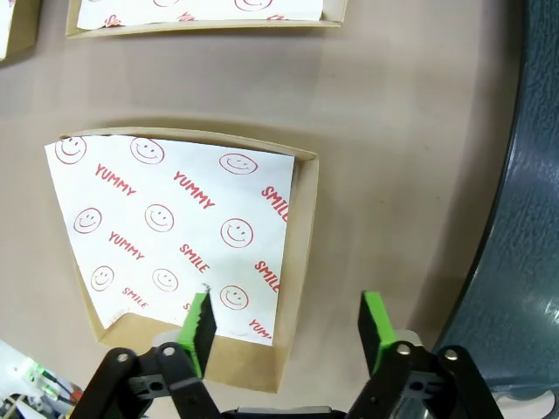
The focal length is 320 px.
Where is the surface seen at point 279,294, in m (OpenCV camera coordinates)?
(0.000, 0.046, 0.182)

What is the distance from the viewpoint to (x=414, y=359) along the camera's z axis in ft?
0.293

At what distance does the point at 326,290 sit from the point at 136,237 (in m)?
0.113

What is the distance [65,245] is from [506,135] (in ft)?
0.952

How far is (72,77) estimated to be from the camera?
15.0 cm

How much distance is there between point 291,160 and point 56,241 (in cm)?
18.8

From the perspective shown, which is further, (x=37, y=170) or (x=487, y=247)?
(x=37, y=170)

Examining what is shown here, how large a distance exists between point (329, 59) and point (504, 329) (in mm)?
197

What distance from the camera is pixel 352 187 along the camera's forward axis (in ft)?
0.505

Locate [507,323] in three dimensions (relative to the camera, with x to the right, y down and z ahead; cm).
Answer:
(14.9, 7.1, 16.2)

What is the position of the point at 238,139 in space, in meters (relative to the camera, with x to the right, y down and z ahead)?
(-0.018, -0.034, 0.137)

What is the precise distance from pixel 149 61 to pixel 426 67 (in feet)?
0.456

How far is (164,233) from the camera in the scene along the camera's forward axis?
17.1cm

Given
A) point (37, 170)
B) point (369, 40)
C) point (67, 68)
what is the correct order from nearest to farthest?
1. point (369, 40)
2. point (67, 68)
3. point (37, 170)

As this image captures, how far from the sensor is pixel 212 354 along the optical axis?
0.628 ft

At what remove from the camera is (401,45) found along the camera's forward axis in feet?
0.412

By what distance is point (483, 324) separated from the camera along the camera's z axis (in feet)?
0.539

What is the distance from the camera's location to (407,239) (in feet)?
0.523

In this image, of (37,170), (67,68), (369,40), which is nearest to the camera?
(369,40)

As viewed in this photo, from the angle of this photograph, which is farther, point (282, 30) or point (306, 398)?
point (306, 398)

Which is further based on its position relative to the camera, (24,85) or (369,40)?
(24,85)

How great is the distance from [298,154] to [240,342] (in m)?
0.132

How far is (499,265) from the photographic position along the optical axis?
0.488 ft
